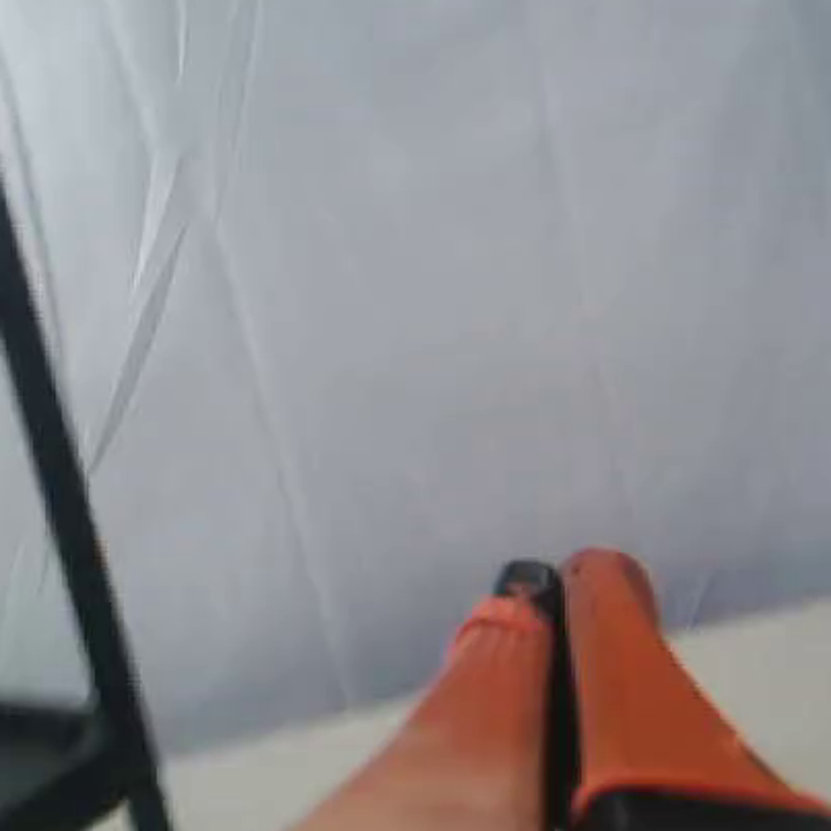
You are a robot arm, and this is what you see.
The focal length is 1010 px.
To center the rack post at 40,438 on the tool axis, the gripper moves 16 cm left and 6 cm down.
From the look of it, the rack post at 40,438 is 33 cm from the camera.
